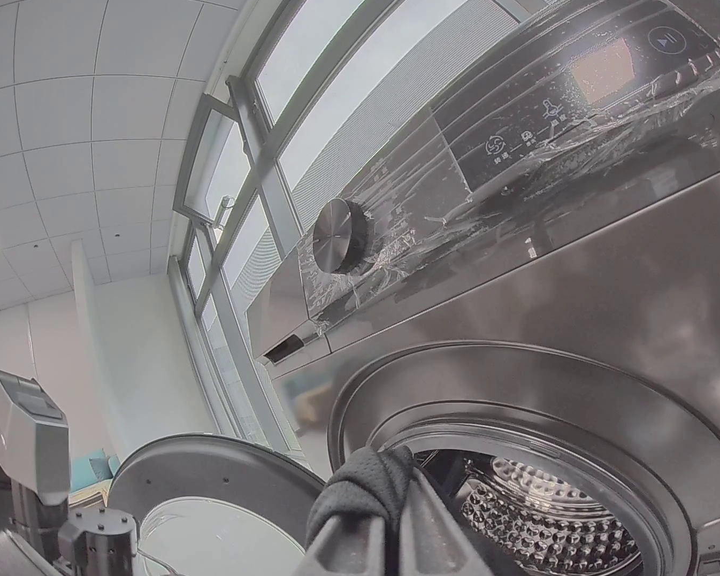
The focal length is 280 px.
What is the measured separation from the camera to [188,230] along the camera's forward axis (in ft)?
11.30

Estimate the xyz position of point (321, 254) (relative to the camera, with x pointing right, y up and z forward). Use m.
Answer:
(-0.032, 0.028, 0.230)

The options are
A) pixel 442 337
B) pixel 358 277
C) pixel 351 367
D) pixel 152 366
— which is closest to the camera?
pixel 442 337

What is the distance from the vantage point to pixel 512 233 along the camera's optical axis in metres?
0.13

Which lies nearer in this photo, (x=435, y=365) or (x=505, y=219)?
(x=505, y=219)

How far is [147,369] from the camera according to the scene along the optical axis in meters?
3.19

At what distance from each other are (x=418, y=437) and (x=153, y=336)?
440.5 centimetres

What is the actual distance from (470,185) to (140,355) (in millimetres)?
4460

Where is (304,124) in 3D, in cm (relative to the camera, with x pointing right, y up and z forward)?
(-33.3, 95.2, 150.6)

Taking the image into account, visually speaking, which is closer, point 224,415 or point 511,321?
point 511,321

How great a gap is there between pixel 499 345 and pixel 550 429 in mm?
67

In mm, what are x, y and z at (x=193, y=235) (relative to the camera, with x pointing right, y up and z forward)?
(-2148, 710, 3333)

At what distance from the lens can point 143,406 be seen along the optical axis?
2963 millimetres

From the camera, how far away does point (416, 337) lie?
191mm

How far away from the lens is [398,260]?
0.18 m

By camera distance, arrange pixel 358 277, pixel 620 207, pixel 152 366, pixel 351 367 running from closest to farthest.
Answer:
pixel 620 207, pixel 358 277, pixel 351 367, pixel 152 366

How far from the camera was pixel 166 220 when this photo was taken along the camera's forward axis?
298.9cm

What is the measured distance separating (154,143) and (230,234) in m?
1.08

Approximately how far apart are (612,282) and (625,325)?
2.2 cm

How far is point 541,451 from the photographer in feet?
0.45

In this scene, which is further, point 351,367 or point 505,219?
point 351,367

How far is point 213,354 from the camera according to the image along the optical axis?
3600 mm

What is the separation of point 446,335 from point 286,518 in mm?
326
